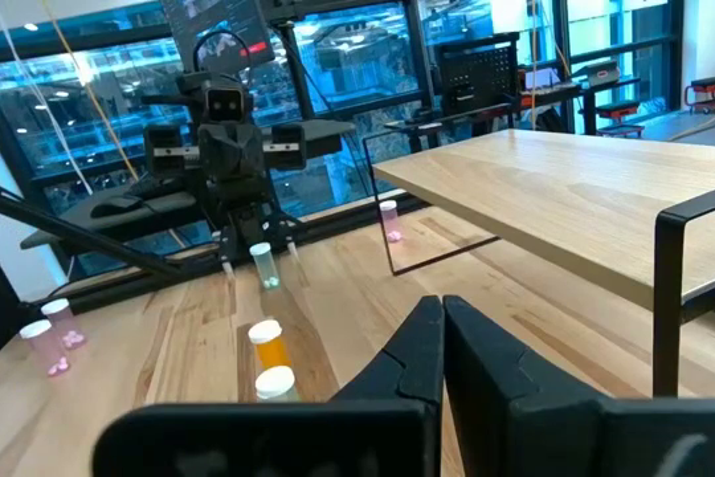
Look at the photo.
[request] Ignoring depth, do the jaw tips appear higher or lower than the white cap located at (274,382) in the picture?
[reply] higher
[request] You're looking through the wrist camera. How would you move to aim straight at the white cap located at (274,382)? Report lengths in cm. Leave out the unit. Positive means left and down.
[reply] [+10.3, +14.2]
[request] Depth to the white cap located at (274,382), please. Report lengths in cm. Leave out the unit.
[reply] 29.9
